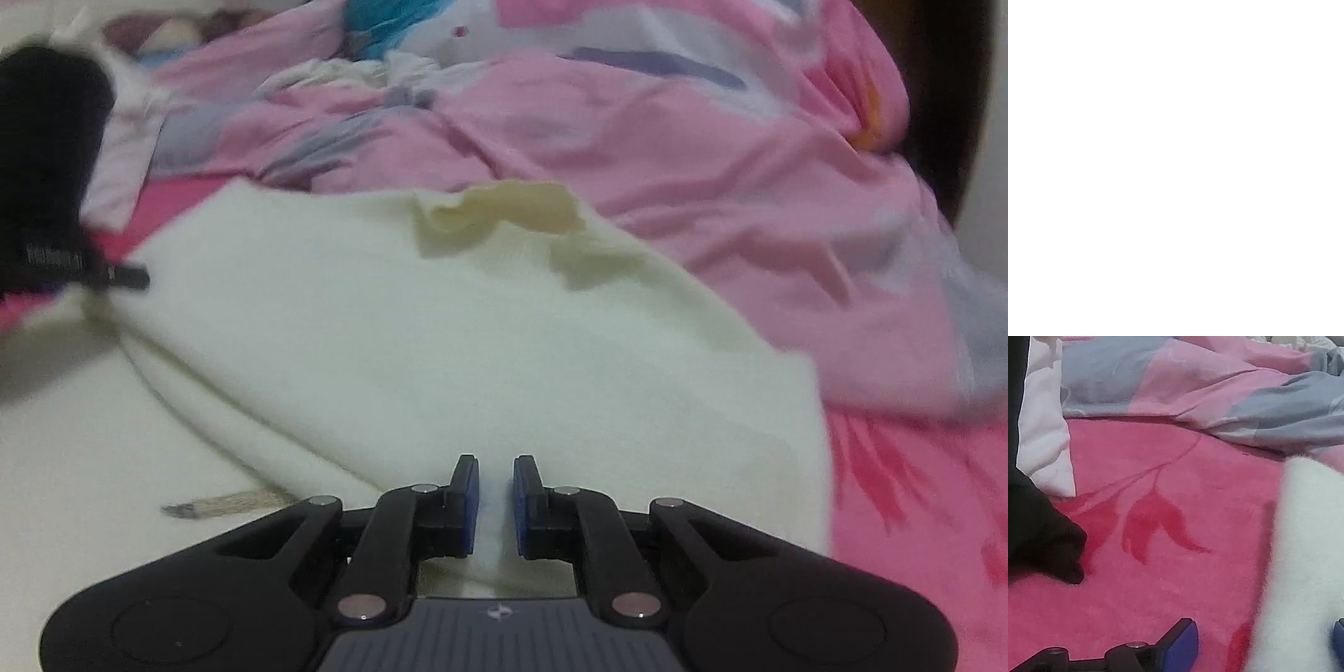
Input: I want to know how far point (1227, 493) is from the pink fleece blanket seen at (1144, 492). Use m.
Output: Just about 0.062m.
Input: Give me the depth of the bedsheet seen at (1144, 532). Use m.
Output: Roughly 0.231m from the viewpoint.
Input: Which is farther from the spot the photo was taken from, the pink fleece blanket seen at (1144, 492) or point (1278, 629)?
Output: The pink fleece blanket seen at (1144, 492) is farther.
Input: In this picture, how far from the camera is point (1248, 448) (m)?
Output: Point (1248, 448) sits about 0.369m away.
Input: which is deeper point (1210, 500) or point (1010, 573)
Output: Point (1210, 500), I'd say.
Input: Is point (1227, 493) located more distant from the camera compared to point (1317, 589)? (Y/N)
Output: Y
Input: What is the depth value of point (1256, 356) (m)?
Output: Approximately 0.463m.
